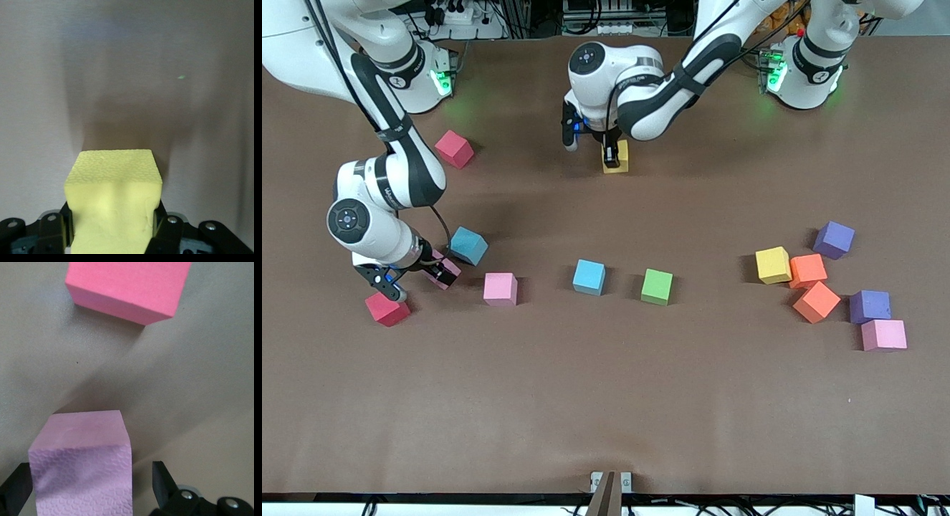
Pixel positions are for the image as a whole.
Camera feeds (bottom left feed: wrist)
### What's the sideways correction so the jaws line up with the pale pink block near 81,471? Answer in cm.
0.4 to the left

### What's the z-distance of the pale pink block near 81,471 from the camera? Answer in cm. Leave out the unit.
11.7

